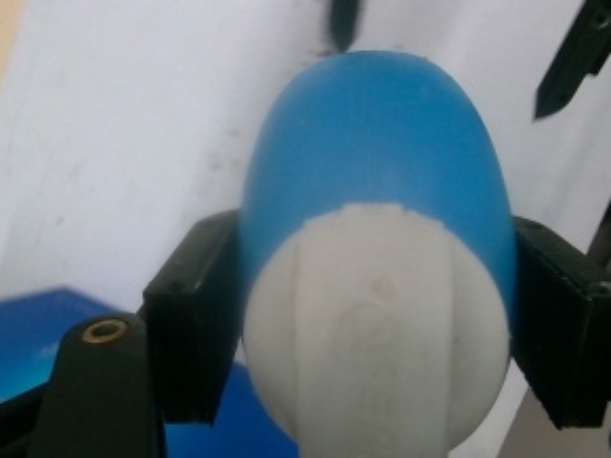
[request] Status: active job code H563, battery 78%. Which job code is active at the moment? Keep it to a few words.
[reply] Job code H563
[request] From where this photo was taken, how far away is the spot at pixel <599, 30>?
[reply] 14.7 cm
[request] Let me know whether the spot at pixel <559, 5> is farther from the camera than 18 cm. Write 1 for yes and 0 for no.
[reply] 1
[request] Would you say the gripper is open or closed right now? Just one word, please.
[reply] Closed
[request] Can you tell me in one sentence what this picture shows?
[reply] A close-up view of a rounded blue and white plastic object between black gripper fingers, with a white surface behind it.
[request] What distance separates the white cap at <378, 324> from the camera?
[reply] 6.0 cm
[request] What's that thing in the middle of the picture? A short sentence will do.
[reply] It is a smooth, rounded plastic object with a blue part and a white part.
